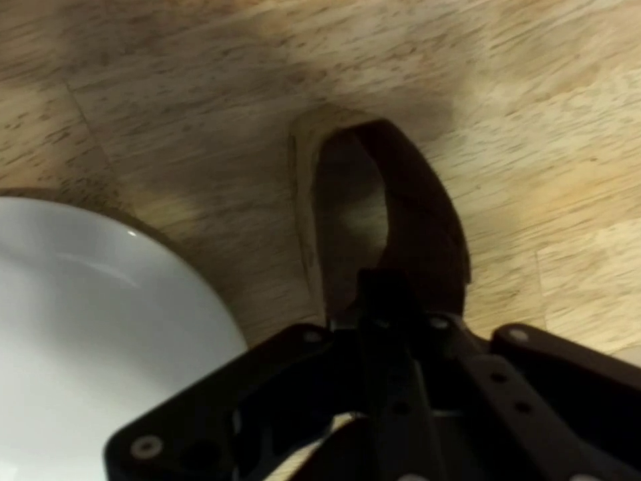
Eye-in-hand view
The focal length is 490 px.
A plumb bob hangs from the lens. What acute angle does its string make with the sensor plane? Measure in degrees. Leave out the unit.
64
